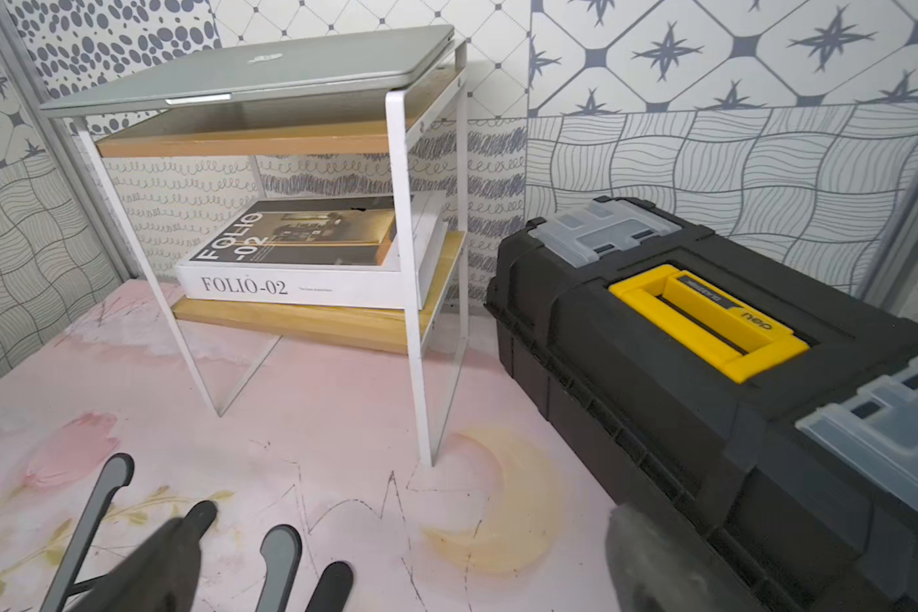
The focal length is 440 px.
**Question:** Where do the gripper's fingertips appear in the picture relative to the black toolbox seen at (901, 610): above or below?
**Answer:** above

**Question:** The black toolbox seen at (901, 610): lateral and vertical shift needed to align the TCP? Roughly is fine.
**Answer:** right: 23 centimeters and down: 13 centimeters

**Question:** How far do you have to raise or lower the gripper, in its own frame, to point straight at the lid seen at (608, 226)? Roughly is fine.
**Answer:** down: 7 centimeters

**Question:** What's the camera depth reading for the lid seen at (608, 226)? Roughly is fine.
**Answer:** approx. 47 centimeters

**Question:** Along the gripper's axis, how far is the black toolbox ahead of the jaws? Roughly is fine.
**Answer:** approx. 6 centimeters

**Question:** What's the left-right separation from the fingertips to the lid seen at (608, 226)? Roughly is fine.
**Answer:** right: 22 centimeters

